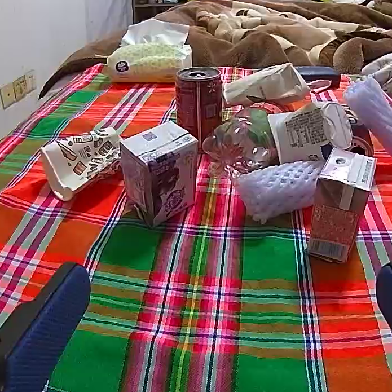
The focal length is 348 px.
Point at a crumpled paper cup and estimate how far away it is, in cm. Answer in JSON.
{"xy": [80, 161], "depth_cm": 32.0}
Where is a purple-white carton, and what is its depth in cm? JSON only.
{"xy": [159, 175], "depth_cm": 25.3}
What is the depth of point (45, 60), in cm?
143.6
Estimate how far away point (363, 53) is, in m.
0.760
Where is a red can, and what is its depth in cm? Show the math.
Location: (198, 100)
Opposite edges: (176, 106), (222, 106)
Size in the image = 222 − 176 = 46 px
True size ≈ 4.9 cm
Depth = focal length × true size / size in the image = 348 × 4.9 / 46 = 37.1 cm
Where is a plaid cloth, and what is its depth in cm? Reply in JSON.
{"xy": [215, 287], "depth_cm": 22.8}
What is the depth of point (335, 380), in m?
0.166
